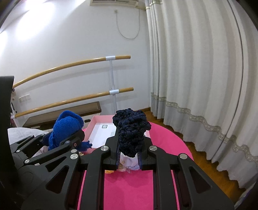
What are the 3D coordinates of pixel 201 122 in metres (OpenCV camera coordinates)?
(0.838, 0.207, 0.920)

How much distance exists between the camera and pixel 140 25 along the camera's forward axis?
1365 millimetres

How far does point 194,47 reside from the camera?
2.523ft

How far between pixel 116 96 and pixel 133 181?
1.541 metres

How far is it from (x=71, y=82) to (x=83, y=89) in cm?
23.7

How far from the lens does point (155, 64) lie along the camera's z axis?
1.430 metres

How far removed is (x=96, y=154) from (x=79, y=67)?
1.540m

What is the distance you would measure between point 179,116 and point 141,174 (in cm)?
115.2

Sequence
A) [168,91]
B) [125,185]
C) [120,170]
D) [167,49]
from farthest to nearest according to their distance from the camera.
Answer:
[168,91]
[167,49]
[120,170]
[125,185]

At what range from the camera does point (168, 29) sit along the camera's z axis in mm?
945

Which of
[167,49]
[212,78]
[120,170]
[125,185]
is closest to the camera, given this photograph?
[125,185]

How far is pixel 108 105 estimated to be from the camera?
170.7 cm

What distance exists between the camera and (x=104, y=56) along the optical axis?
1.384m

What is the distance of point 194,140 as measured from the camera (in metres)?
1.039

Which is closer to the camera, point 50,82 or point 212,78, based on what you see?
point 212,78

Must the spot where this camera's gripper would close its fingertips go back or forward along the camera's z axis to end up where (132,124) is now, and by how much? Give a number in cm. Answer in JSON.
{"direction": "back", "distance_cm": 3.7}

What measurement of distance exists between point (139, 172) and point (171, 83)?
1221 mm

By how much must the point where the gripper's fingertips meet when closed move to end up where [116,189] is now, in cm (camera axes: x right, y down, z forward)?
(-3.7, 21.2, 8.2)

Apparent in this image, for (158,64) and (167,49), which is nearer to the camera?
(167,49)

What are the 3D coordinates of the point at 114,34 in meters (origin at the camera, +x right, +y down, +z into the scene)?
(-0.221, -1.104, 1.299)

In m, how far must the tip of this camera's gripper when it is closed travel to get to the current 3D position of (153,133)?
0.351

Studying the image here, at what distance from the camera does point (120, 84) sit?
1.666m

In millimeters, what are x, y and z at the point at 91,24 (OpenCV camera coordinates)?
(-571, -1227, 1086)

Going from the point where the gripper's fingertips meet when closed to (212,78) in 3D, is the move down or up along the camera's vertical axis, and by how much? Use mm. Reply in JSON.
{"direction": "up", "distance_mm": 283}

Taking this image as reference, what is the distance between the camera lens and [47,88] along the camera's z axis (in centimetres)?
119.1

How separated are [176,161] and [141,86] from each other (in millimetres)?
1812

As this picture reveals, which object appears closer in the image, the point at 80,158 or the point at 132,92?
the point at 80,158
